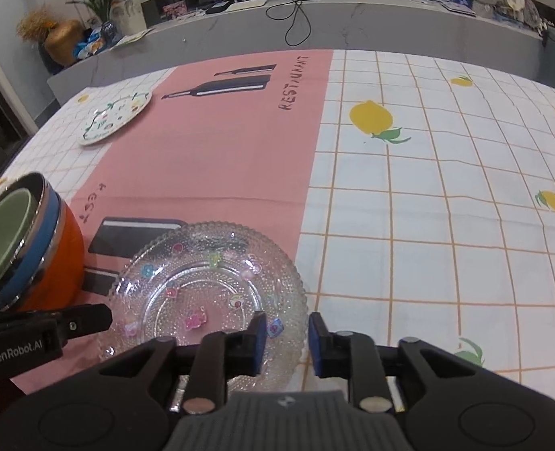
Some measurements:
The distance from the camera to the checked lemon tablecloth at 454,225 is 21.3 centimeters.
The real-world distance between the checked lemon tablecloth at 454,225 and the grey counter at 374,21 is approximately 133.9 centimeters.
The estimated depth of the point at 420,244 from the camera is 20.9 centimeters.
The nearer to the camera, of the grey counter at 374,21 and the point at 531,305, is the point at 531,305.
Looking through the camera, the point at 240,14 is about 120.2 centimeters away.
